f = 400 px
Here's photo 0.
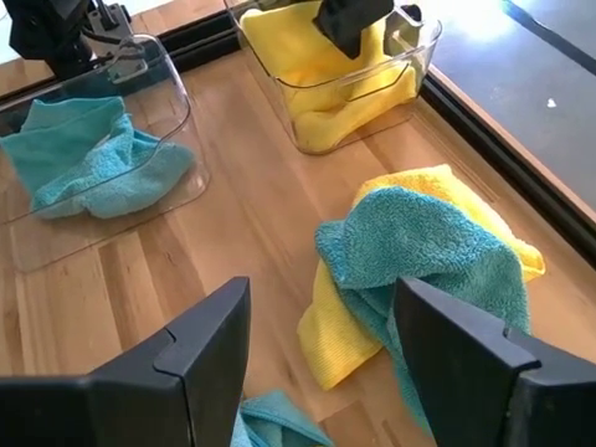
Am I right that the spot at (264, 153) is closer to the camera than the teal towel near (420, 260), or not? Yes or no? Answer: No
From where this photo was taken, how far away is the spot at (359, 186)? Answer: About 42.7 centimeters
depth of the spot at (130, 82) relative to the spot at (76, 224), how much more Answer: About 8.7 centimeters
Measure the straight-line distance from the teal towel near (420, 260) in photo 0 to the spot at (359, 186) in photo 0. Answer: About 15.6 centimeters
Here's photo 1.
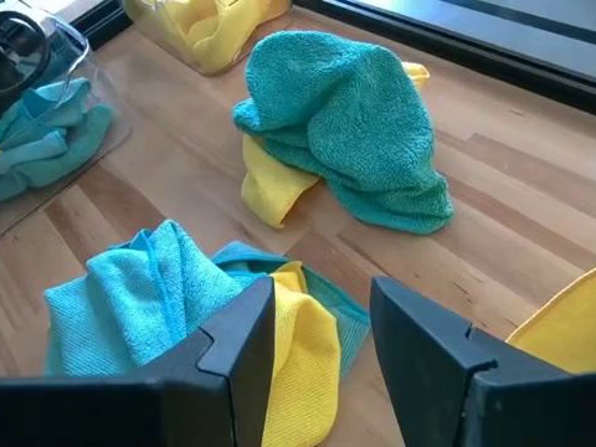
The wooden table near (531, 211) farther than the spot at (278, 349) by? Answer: About 7.0 centimeters
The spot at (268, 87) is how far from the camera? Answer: About 33.7 centimeters
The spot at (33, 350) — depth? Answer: About 33.9 centimeters
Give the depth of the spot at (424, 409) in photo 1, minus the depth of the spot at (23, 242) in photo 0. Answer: -35.7 centimeters
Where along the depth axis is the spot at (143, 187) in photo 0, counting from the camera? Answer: About 39.7 centimeters
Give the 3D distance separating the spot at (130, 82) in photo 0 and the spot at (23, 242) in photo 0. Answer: About 24.0 centimeters
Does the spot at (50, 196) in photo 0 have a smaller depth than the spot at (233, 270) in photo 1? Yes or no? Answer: No
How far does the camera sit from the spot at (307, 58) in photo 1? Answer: About 33.8 centimeters
